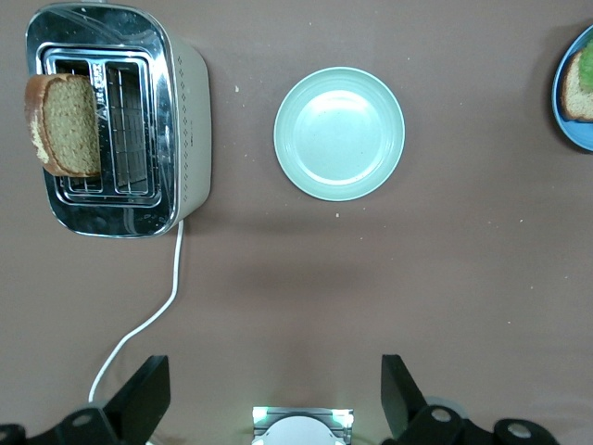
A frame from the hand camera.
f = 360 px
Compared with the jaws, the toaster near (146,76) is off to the left.
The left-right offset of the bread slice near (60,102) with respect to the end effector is 23.0 centimetres left.
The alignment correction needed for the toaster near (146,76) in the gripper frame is 15.1 centimetres left and 20.1 centimetres up.
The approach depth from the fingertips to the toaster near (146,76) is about 22.9 centimetres.
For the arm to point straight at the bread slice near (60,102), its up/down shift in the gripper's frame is 16.9 centimetres up.
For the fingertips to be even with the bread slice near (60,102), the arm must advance 20.9 centimetres.
